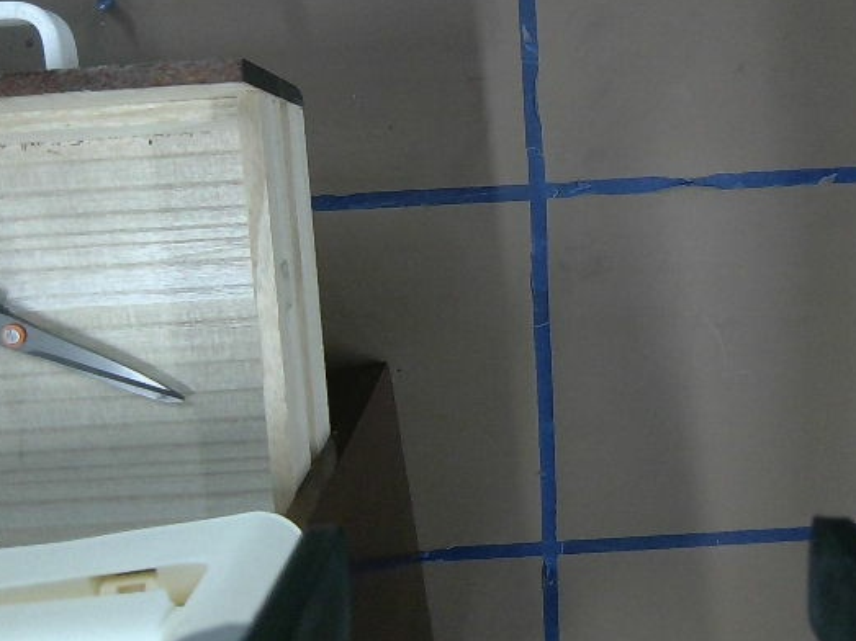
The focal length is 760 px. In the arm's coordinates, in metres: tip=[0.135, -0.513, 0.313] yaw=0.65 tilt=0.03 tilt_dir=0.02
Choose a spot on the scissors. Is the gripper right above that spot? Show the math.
Scissors: pixel (15, 334)
Going straight down, the gripper lands at: (525, 292)
Error right in the picture ≈ -0.237 m
Error up in the picture ≈ 0.008 m (measured in the arm's xy plane; from this camera angle, the point appears below the landing spot)
Picture right, in the arm's axes = (cos(yaw), sin(yaw)) = (cos(0.65), sin(0.65)) = (0.796, 0.605)
Picture up, in the arm's axes = (-sin(yaw), cos(yaw)) = (-0.605, 0.796)
Move = error right * picture right + error up * picture up = -0.237 * (0.796, 0.605) + 0.008 * (-0.605, 0.796) = (-0.193, -0.137) m
Goal = tip + move = (0.135, -0.513) + (-0.193, -0.137) = (-0.058, -0.650) m
Distance to move = sqrt((-0.193)^2 + (-0.137)^2) = 0.237 m
Lined up (within 0.02 m)? 0.237 >= 0.02, so no
